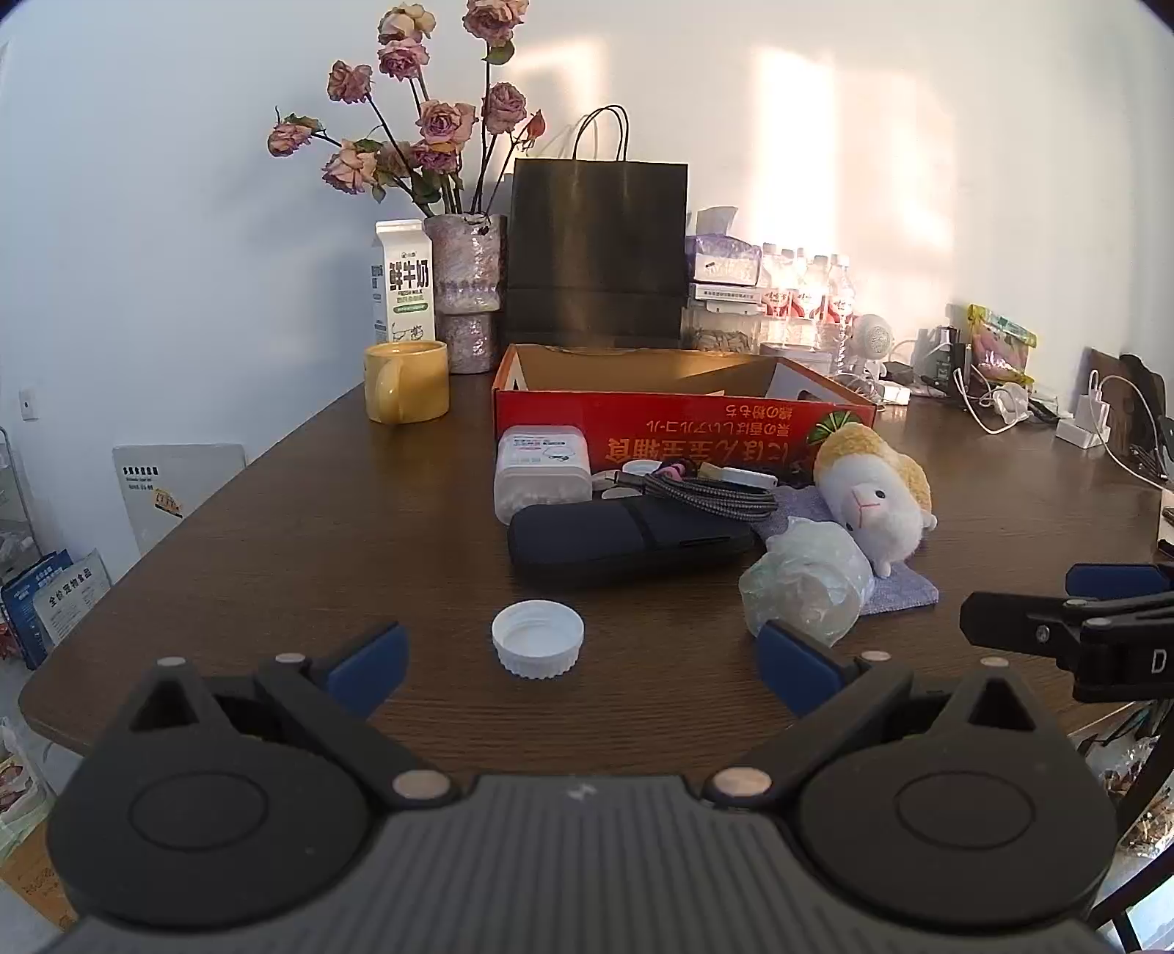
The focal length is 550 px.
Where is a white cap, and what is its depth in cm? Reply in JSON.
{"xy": [538, 636], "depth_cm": 23.4}
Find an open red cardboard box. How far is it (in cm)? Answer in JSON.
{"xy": [682, 426], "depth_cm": 42.0}
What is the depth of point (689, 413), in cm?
41.5
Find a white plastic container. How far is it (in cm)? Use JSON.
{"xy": [541, 470], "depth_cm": 34.5}
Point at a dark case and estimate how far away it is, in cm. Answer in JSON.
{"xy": [624, 539], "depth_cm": 29.4}
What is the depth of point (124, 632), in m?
0.220
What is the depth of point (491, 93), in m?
0.559
